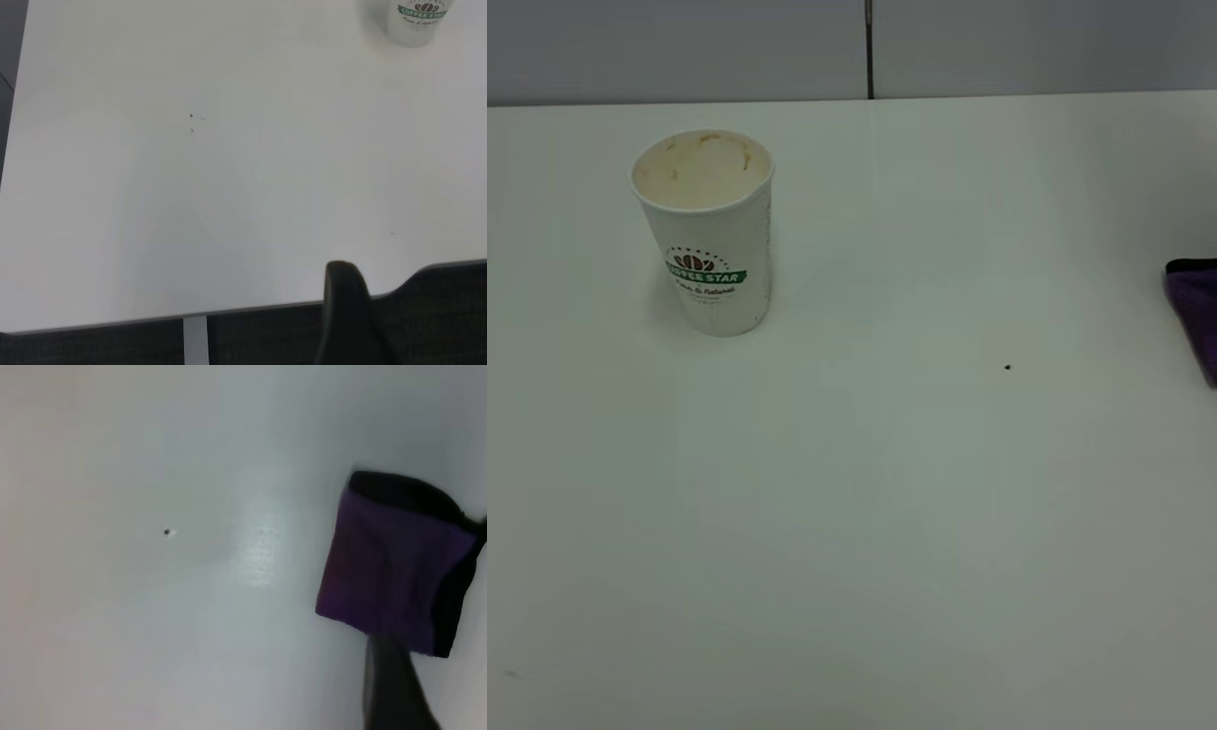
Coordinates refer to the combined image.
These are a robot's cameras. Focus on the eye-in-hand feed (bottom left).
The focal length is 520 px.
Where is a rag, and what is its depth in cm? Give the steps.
Location: (389, 575)
Edge pixels: (403, 643), (439, 489)
Size in the image = √((439 − 403)² + (643 − 489)²) = 158 px
Physical size ≈ 11.9 cm
Depth = focal length × physical size / size in the image = 520 × 11.9 / 158 = 39.2 cm
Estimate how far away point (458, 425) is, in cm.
37.1
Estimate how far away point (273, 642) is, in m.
0.410
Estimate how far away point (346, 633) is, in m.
0.406
